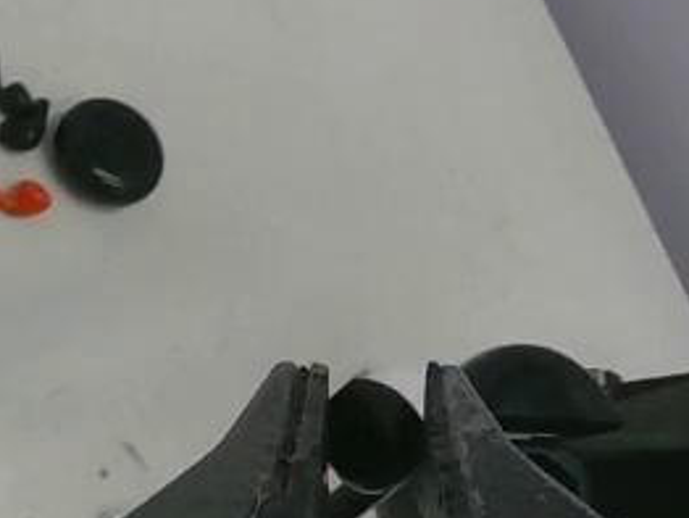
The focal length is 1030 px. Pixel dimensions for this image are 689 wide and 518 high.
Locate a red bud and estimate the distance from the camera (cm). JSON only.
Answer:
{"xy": [11, 198], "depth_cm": 41.9}

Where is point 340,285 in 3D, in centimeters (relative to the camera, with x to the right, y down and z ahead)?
(-0.2, 1.3, 53.0)

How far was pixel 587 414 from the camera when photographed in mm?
218

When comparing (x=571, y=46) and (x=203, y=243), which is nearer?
(x=203, y=243)

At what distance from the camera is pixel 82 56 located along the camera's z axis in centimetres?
47.2

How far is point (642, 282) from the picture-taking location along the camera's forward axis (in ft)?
2.402

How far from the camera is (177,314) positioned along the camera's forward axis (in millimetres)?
458

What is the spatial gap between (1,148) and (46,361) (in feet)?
0.300

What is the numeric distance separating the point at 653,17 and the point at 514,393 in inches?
25.25

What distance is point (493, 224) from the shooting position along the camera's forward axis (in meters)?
0.635

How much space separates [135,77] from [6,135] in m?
0.082

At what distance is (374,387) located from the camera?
15.0 centimetres

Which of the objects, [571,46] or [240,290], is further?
[571,46]

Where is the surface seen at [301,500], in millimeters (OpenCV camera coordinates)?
(-4, 25, 105)

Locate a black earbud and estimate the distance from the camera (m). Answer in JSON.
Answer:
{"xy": [377, 435], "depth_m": 0.150}

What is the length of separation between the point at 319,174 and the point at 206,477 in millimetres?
455

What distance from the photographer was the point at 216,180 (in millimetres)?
501

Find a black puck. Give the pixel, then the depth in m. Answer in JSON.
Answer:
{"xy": [106, 148], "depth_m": 0.442}

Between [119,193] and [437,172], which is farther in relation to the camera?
[437,172]

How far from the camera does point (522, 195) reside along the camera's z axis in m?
0.668
